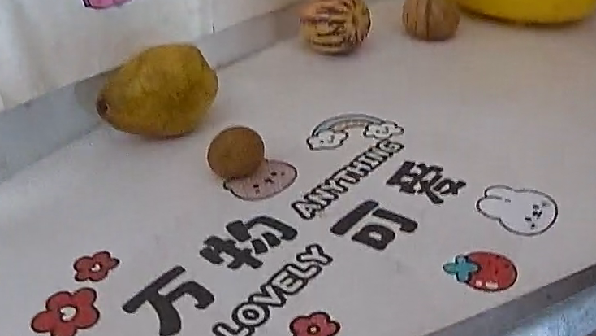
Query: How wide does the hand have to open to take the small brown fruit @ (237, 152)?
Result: I'd estimate 1.2 in.
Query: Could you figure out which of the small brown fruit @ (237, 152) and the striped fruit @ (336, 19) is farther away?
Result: The striped fruit is more distant.
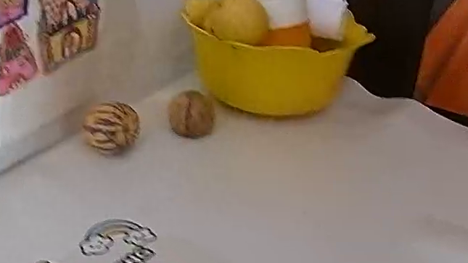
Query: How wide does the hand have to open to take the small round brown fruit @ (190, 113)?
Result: I'd estimate 1.9 in.
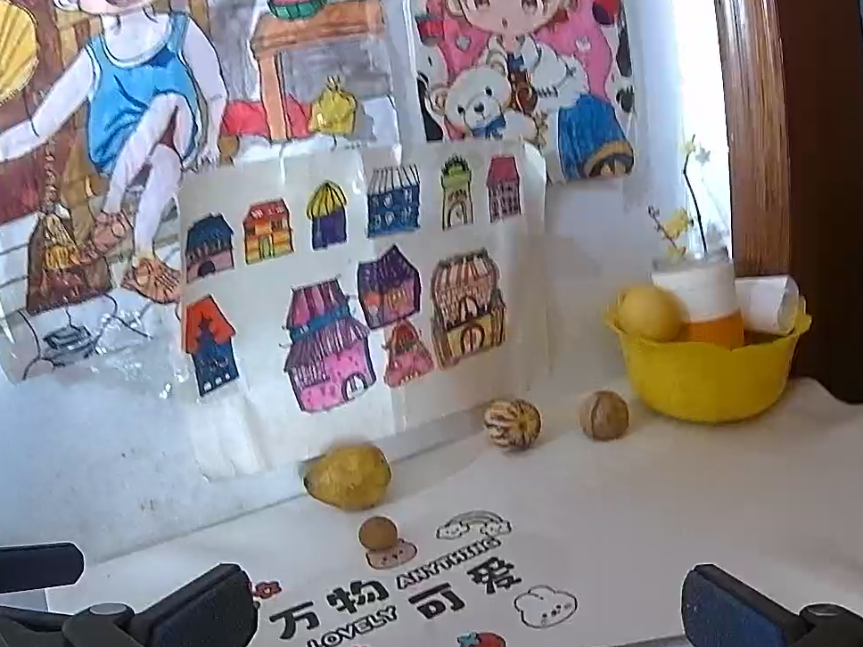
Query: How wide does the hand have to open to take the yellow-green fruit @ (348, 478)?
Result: I'd estimate 2.9 in.
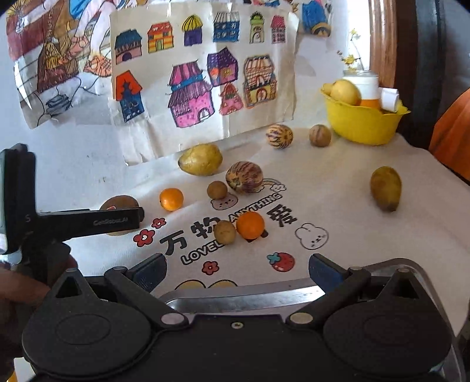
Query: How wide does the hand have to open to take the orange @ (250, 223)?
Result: I'd estimate 1.3 in.
